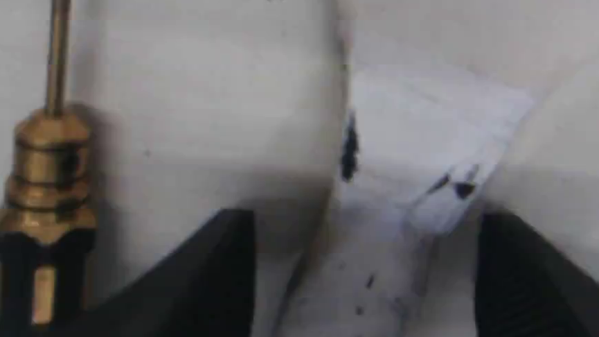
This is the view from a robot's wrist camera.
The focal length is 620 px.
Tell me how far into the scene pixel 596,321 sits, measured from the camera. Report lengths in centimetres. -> It's 7.7 centimetres away.
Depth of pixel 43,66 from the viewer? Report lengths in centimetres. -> Estimated at 11.6 centimetres.
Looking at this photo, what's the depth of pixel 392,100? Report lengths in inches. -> 4.1 inches from the camera.
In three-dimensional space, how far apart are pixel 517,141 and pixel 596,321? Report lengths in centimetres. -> About 4.0 centimetres apart.
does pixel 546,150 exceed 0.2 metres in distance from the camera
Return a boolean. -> false
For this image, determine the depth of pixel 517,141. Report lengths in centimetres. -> It's 10.9 centimetres away.
